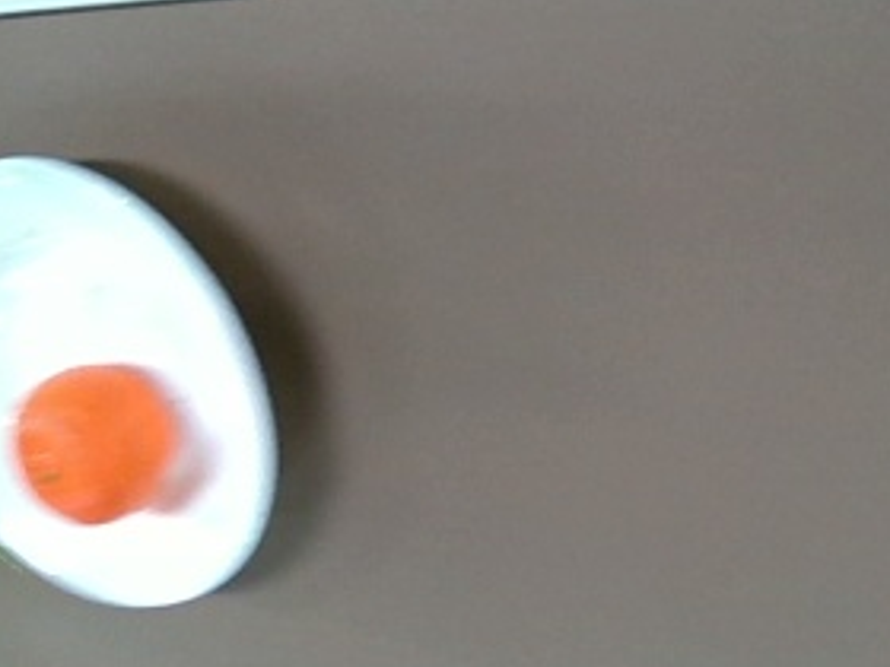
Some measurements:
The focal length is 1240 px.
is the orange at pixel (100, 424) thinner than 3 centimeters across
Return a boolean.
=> False
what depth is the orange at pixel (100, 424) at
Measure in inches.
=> Around 21.8 inches
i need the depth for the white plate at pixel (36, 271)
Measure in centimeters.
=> Around 59.5 centimeters
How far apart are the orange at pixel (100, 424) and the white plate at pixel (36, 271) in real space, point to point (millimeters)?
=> Around 92 millimeters
